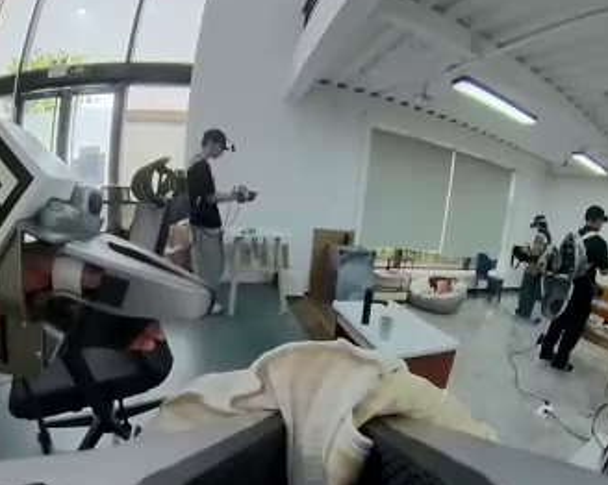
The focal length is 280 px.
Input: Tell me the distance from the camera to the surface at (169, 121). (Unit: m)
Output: 3.43 meters
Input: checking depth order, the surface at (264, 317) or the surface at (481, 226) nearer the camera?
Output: The surface at (264, 317)
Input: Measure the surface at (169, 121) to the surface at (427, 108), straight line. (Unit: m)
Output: 3.56 meters
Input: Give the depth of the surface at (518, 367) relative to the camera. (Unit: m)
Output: 2.18 meters
